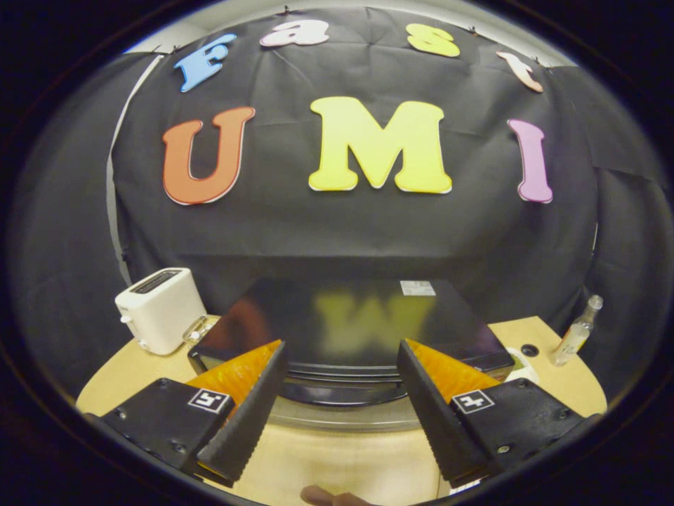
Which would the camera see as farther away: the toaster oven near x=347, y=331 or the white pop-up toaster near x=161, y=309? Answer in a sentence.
It would be the white pop-up toaster.
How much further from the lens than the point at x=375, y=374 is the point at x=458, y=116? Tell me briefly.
About 290 millimetres further away.
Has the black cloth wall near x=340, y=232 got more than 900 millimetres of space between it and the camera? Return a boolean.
false
